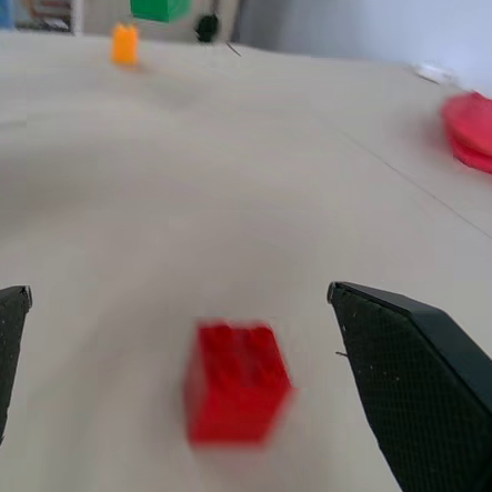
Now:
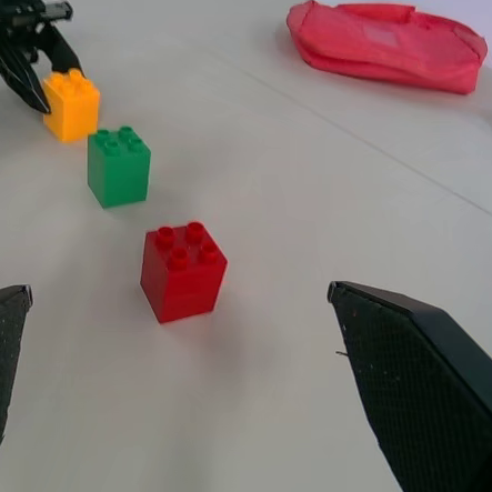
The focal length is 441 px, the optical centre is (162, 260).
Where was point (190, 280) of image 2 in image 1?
[237, 401]
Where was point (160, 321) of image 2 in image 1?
[191, 440]
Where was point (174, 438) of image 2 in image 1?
out of view
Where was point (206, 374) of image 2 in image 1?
out of view
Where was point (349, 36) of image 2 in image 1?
out of view
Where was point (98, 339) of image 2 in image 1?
[109, 441]
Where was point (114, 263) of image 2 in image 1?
[162, 349]
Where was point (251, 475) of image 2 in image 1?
out of view
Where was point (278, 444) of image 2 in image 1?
out of view
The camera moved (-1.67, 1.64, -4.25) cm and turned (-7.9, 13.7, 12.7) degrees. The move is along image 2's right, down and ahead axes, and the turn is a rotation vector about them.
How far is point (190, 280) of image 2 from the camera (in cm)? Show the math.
Same point in image 1: (237, 401)
Lens distortion: small
With the camera's turn undone = (237, 401) rotated by (7.9, -13.7, -12.7) degrees = (152, 327)
Parallax in y = 327 − 280 = 47 px
Pixels from centre = 327 − 260 = 67 px
Depth = (focal length × move down − pixels from centre × move ahead) / parallax = (441 × 1.64 − 67 × (-4.25)) / 47 = (723.24 − (-284.75)) / 47 = 1007.99 / 47 = 21.4 cm
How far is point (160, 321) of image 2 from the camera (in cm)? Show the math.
Same point in image 1: (191, 440)
Lens distortion: small
With the camera's turn undone = (191, 440) rotated by (7.9, -13.7, -12.7) degrees = (118, 374)
Parallax in y = 374 − 321 = 53 px
Pixels from centre = 374 − 260 = 114 px
Depth = (focal length × move down − pixels from centre × move ahead) / parallax = (441 × 1.64 − 114 × (-4.25)) / 53 = (723.24 − (-484.5)) / 53 = 1207.74 / 53 = 22.8 cm
